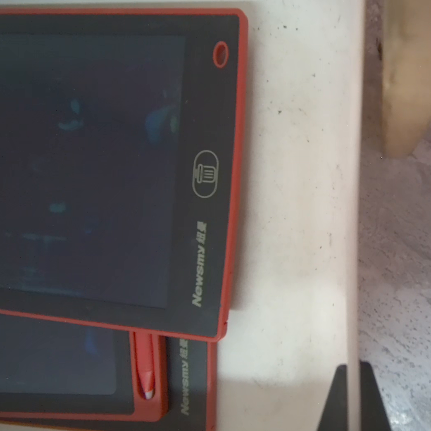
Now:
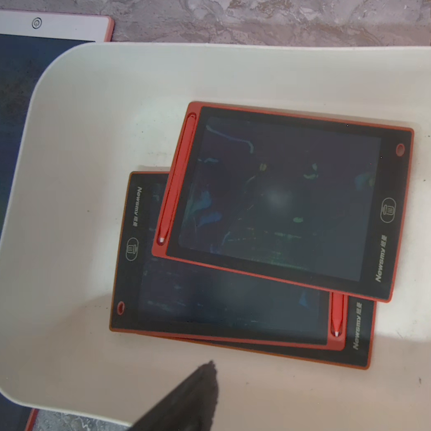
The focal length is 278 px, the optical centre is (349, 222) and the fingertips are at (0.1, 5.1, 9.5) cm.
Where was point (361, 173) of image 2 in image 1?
[156, 109]
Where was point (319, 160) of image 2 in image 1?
[83, 94]
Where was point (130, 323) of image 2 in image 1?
out of view
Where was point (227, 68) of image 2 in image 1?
out of view
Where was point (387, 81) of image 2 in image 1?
out of view
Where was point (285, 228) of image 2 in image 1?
[38, 226]
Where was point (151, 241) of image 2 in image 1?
out of view
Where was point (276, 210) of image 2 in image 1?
[21, 195]
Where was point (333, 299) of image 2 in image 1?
[136, 339]
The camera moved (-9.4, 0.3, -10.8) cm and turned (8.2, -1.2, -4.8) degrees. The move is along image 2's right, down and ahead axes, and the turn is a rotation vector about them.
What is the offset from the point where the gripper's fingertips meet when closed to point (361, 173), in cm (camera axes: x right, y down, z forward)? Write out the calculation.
In image 1: (156, 109)
Lens distortion: small
Corrected for the turn = (156, 109) rotated by (-8.2, 1.2, 4.8) degrees = (181, 140)
Parallax in x = 181 - 361 = -180 px
Pixels from centre = 181 - 349 = -168 px
Depth = (focal length × move right - pixels from centre × move ahead) / parallax = (278 × (-9.4) - (-168) × (-10.8)) / (-180) = (-2613.2 - 1814.4) / (-180) = -4427.6 / (-180) = 24.6 cm
Right of the camera ≈ 1.0 cm
Down from the camera ≈ -4.1 cm
Offset = (right, down, depth) - fingertips = (1.0, -4.1, 24.6) - (0.1, 5.1, 9.5) = (0.9, -9.2, 15.1) cm
If I closed now, would that point be between the fingertips? no
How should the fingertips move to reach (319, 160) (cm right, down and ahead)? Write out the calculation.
In image 1: (83, 94)
Lens distortion: small
Corrected for the turn = (83, 94) rotated by (-8.2, 1.2, 4.8) degrees = (118, 122)
Parallax in x = 118 - 319 = -201 px
Pixels from centre = 118 - 349 = -231 px
Depth = (focal length × move right - pixels from centre × move ahead) / parallax = (278 × (-9.4) - (-231) × (-10.8)) / (-201) = (-2613.2 - 2494.8) / (-201) = -5108 / (-201) = 25.4 cm
Right of the camera ≈ -2.7 cm
Down from the camera ≈ -5.2 cm
Offset = (right, down, depth) - fingertips = (-2.7, -5.2, 25.4) - (0.1, 5.1, 9.5) = (-2.8, -10.3, 15.9) cm
If I closed now, would that point be between the fingertips? no
